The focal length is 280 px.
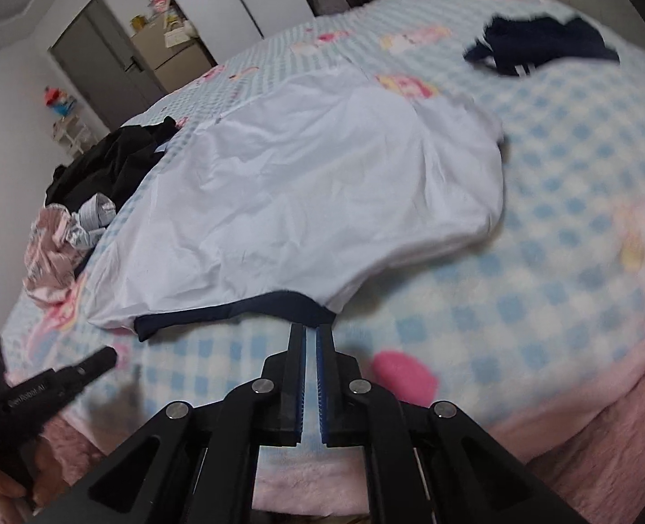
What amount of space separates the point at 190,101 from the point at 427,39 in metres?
0.806

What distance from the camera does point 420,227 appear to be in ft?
0.493

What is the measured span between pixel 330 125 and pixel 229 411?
27.3 centimetres

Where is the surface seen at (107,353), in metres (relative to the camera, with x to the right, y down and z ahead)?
(-0.172, 0.075, 0.163)

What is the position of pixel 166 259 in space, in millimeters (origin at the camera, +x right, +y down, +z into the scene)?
(-151, -2, 238)

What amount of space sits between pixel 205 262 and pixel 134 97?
113.90 inches

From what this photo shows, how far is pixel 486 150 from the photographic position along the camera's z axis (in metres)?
0.146

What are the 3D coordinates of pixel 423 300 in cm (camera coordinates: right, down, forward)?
(5.3, 2.0, 13.6)

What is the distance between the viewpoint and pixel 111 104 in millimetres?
1850

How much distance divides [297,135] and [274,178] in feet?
0.319

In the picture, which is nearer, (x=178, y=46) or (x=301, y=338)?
(x=301, y=338)

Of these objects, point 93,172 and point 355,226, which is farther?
point 93,172

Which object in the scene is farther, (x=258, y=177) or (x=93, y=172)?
(x=93, y=172)

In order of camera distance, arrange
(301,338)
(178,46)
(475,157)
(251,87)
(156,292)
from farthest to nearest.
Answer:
(178,46) > (251,87) > (156,292) > (475,157) > (301,338)

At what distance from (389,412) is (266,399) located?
36 mm

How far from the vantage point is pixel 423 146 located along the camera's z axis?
0.174 metres

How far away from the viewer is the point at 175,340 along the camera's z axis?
0.629 ft

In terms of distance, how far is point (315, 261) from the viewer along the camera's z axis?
165 millimetres

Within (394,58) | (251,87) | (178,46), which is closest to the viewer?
(394,58)

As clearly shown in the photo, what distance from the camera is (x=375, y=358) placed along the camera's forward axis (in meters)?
0.130

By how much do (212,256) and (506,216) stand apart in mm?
219

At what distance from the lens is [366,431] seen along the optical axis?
0.215ft

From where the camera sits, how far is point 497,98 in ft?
0.671
